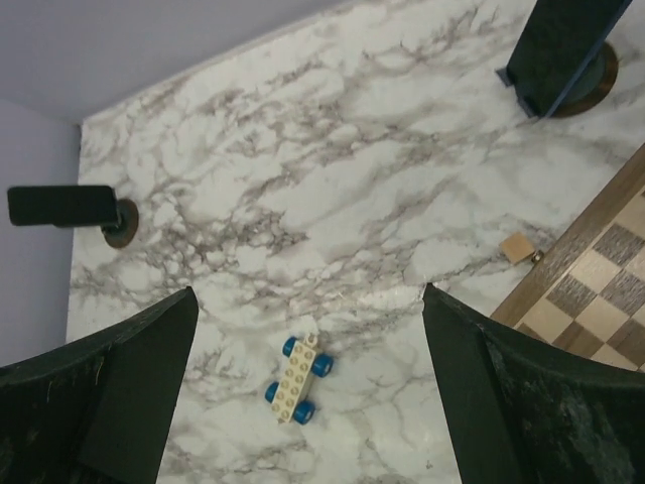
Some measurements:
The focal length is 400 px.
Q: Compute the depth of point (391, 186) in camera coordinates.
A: 49.0 cm
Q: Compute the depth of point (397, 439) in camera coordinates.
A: 44.4 cm
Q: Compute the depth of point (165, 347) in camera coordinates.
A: 11.8 cm
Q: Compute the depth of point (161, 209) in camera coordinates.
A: 68.1 cm
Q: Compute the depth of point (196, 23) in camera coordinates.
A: 60.1 cm
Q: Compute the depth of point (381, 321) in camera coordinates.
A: 47.2 cm
